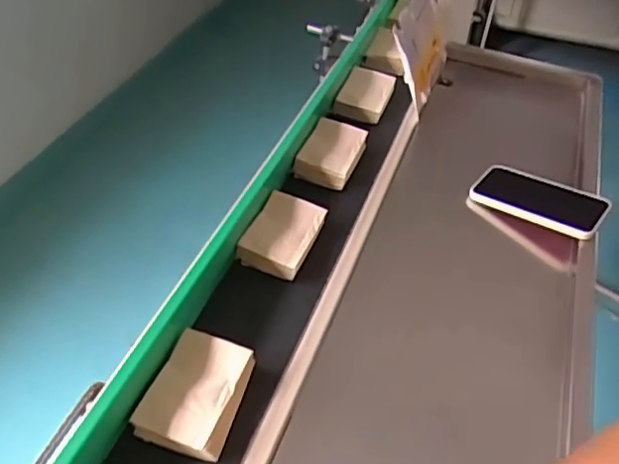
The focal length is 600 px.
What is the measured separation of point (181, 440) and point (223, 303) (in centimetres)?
21.6

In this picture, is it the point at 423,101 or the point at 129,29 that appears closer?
the point at 423,101

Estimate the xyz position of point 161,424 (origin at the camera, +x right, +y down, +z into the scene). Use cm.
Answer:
(-12.4, 16.1, 49.4)

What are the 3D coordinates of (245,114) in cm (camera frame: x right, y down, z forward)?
(-16.9, -31.0, 157.3)

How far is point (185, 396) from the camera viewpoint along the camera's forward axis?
0.516 meters

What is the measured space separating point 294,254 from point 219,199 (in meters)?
1.159

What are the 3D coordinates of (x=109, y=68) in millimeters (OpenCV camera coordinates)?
(-497, -406, 1467)

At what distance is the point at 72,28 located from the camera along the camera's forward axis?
140.6 centimetres

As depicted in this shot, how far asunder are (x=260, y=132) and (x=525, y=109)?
760mm

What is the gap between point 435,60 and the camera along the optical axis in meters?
1.011

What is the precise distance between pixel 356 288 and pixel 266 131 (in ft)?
2.259

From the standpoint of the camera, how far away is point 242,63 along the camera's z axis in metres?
1.464

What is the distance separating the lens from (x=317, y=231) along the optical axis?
683 mm

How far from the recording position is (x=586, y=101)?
3.437 ft

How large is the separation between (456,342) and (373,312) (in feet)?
0.579

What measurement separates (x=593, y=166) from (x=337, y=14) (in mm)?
662

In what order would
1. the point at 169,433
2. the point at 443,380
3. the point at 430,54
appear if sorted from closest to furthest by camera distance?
the point at 169,433
the point at 430,54
the point at 443,380

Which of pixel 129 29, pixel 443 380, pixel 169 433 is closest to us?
pixel 169 433

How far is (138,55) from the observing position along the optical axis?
1.444 m

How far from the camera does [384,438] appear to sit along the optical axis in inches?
47.67

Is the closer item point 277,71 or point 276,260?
point 276,260

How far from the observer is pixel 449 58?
1.078 m

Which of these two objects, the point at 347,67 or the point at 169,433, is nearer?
the point at 169,433
